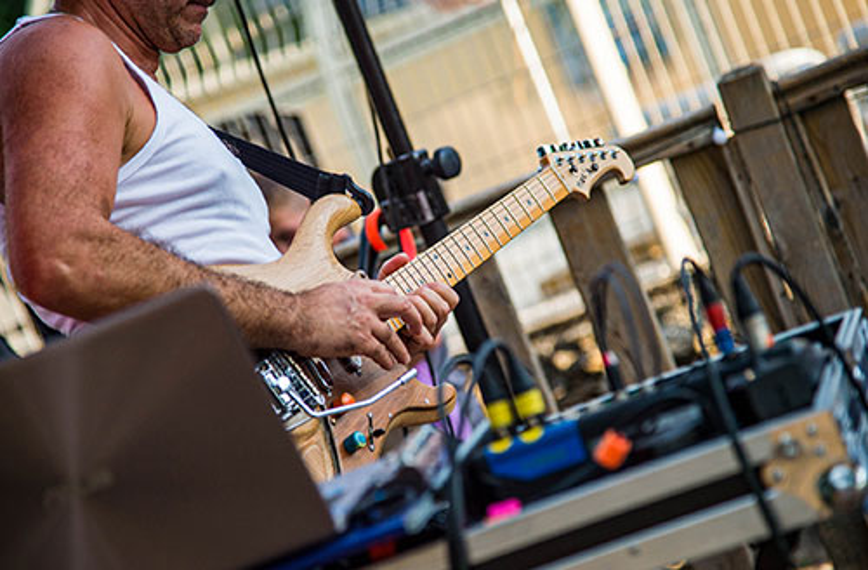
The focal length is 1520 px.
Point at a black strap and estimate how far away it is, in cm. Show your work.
Pixel: (295, 172)
Endpoints: (212, 129), (372, 204)
Apparent size = sqrt((372 - 212)^2 + (204 - 129)^2) = 177 px
True size ≈ 35.2 cm
Depth = focal length * true size / apparent size = 1520 * 35.2 / 177 = 302.3 cm
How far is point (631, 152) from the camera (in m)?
3.33
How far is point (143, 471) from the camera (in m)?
1.90
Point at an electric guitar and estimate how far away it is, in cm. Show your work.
Pixel: (431, 265)
Endpoints: (282, 417), (598, 139)
Apparent size = sqrt((598 - 282)^2 + (417 - 139)^2) = 421 px
True size ≈ 76.7 cm
Depth = focal length * true size / apparent size = 1520 * 76.7 / 421 = 276.9 cm
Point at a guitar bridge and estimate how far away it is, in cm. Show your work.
Pixel: (292, 384)
Endpoints: (259, 362), (325, 405)
Apparent size = sqrt((325 - 259)^2 + (405 - 362)^2) = 79 px
True size ≈ 13.3 cm
Depth = focal length * true size / apparent size = 1520 * 13.3 / 79 = 255.9 cm
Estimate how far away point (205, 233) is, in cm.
266.1
